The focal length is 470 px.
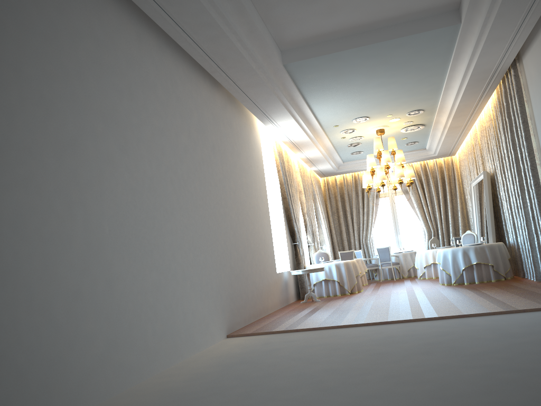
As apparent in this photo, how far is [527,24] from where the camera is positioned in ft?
23.2

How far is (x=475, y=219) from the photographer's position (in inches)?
536

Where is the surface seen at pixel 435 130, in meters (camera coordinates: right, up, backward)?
(4.83, 2.13, -13.75)

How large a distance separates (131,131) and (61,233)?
172 centimetres

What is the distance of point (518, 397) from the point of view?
2900 millimetres

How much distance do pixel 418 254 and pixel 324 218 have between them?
3.62 m

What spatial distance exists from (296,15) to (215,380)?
17.1ft

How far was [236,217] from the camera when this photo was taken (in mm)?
8327

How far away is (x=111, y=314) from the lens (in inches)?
172

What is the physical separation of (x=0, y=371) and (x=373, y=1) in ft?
21.1

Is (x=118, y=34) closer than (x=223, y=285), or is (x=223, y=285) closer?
(x=118, y=34)

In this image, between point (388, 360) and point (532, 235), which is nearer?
point (388, 360)

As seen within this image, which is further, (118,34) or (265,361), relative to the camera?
(118,34)

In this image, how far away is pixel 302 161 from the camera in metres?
15.3

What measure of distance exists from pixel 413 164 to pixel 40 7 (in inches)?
601

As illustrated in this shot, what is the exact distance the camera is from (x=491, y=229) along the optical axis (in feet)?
37.7

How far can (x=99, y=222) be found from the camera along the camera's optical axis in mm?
4395

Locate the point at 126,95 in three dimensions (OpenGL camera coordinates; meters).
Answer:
(-1.61, 1.20, -5.24)

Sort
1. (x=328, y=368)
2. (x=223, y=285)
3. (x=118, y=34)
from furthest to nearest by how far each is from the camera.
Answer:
(x=223, y=285) > (x=118, y=34) > (x=328, y=368)

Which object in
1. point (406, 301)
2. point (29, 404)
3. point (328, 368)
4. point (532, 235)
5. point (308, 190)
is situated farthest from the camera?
point (308, 190)

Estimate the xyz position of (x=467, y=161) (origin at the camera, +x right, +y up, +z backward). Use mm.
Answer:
(6351, 1338, -15119)

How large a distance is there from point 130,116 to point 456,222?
1448cm

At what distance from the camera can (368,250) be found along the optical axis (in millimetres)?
17394
